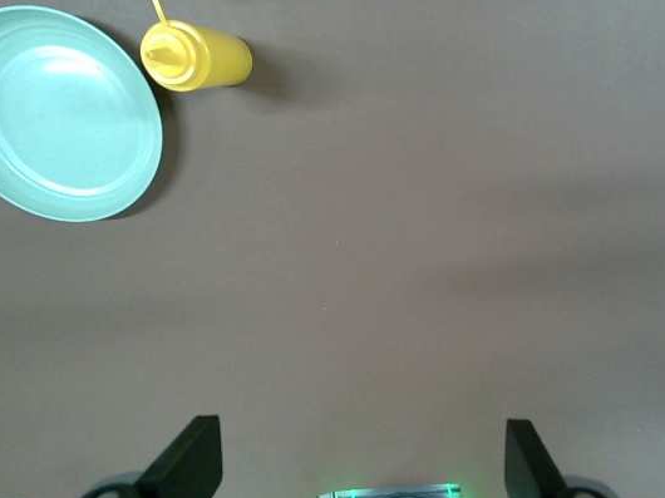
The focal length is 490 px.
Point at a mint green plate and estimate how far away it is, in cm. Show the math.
Pixel: (77, 112)
Opposite edges: (78, 19), (78, 221)
Apparent size = 221 - 19 = 202 px
Actual size ≈ 19.3 cm
Depth = focal length × actual size / apparent size = 490 × 19.3 / 202 = 46.8 cm
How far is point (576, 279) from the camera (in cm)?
57.4
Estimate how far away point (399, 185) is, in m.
0.523
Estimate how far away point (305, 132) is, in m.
0.499
